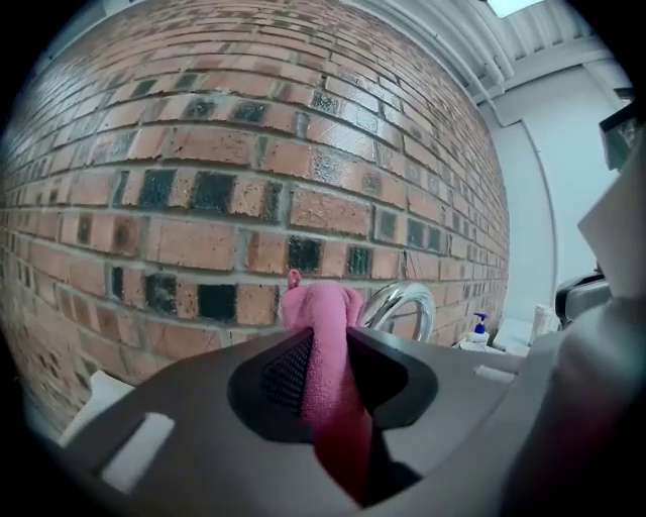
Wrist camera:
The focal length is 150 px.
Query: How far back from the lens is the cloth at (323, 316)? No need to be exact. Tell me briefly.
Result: I'd estimate 10 centimetres.
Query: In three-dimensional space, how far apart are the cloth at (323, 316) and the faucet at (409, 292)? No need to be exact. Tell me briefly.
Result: Estimated: 9 centimetres.
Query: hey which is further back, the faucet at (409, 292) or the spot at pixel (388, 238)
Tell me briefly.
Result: The farther one is the spot at pixel (388, 238).
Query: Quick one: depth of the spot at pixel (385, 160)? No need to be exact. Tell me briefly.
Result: Roughly 22 centimetres from the viewpoint.
